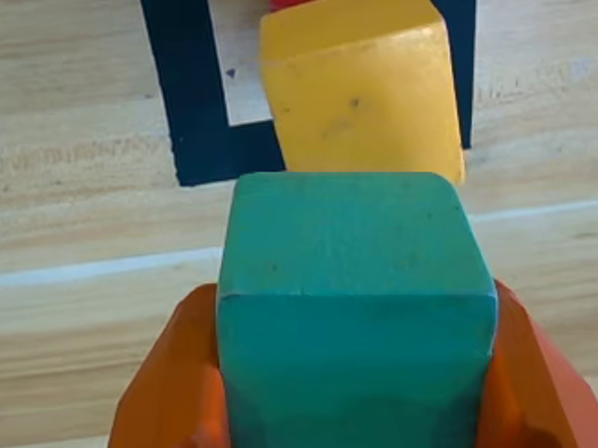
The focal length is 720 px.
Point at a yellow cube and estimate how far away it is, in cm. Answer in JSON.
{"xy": [363, 96], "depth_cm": 15.3}
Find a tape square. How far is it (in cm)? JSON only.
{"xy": [154, 13], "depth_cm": 21.7}
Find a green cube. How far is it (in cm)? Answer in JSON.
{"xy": [353, 324], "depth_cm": 10.4}
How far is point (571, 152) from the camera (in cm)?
25.2
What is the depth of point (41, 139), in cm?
23.8
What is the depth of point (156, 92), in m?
0.231
